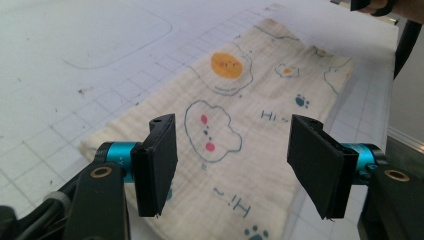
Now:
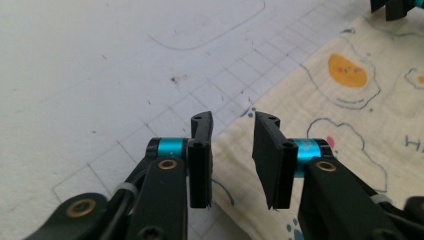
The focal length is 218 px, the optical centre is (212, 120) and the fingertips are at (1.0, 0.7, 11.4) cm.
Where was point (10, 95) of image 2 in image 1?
out of view
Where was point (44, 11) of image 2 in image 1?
out of view
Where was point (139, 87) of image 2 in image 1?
[48, 100]
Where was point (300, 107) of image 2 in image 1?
[183, 92]
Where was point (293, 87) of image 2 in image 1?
[178, 78]
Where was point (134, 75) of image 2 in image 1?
[45, 91]
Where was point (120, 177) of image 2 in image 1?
[21, 167]
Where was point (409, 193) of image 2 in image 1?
[259, 150]
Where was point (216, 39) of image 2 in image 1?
[124, 58]
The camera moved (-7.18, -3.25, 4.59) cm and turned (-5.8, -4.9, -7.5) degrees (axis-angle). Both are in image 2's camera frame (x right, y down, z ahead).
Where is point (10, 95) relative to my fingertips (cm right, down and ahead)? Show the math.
Match in image 1: out of view, so can't triangulate
Depth ≈ 13.8 cm
Right of the camera = (x - centre x) · depth / focal length = (10 - 212) · 13.8 / 218 = -12.8 cm
Down from the camera = (y - centre y) · depth / focal length = (95 - 120) · 13.8 / 218 = -1.6 cm
From the fingertips = (right, down, depth) - fingertips = (-12.8, -1.6, 13.8) - (1.0, 0.7, 11.4) = (-13.8, -2.3, 2.4) cm
Is that point where the fingertips would close? no
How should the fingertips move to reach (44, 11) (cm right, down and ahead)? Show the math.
Match in image 1: out of view, so can't triangulate
Depth ≈ 18.5 cm
Right of the camera ≈ -14.4 cm
Down from the camera ≈ -9.3 cm
From the fingertips = (right, down, depth) - fingertips = (-14.4, -9.3, 18.5) - (1.0, 0.7, 11.4) = (-15.4, -10.0, 7.1) cm
Is that point where the fingertips would close? no
